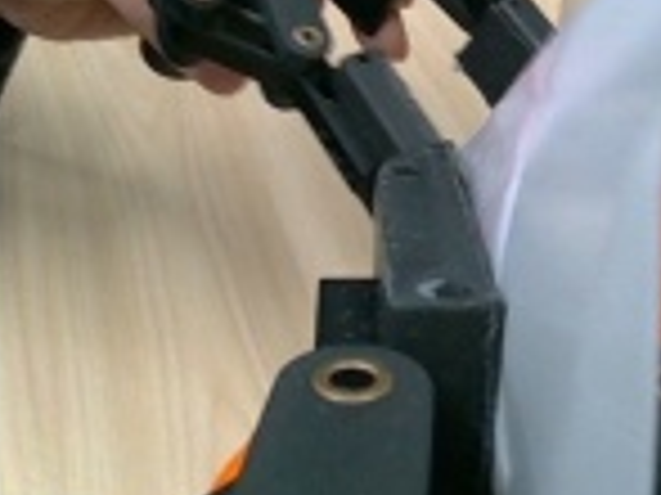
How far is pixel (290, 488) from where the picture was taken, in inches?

2.4 in, roughly.

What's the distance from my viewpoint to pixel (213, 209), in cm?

Pixel (213, 209) sits about 37.7 cm away.

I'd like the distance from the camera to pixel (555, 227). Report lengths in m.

Maybe 0.075 m.

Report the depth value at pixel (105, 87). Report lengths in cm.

44.3 cm from the camera.

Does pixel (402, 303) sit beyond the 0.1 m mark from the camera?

No.

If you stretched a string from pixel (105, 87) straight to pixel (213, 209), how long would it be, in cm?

Approximately 10.5 cm.

